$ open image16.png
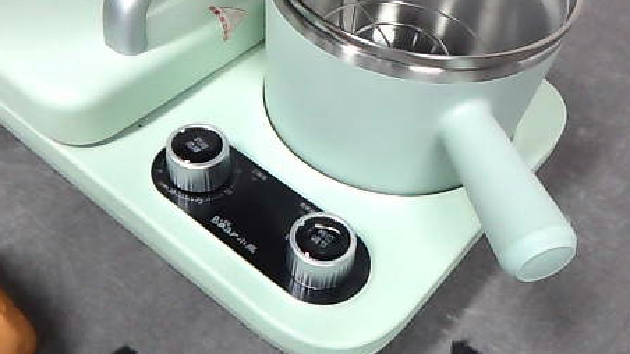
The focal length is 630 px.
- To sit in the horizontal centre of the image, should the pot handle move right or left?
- left
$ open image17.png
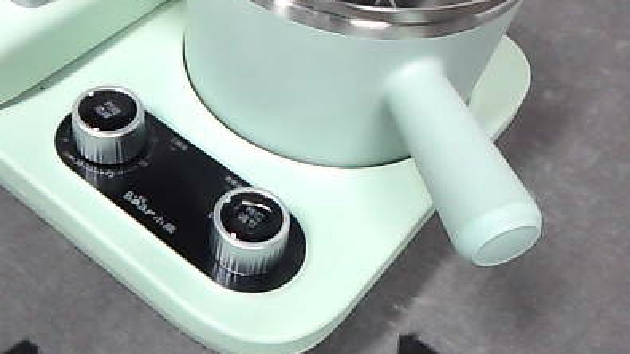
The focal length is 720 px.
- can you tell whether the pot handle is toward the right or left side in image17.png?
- right
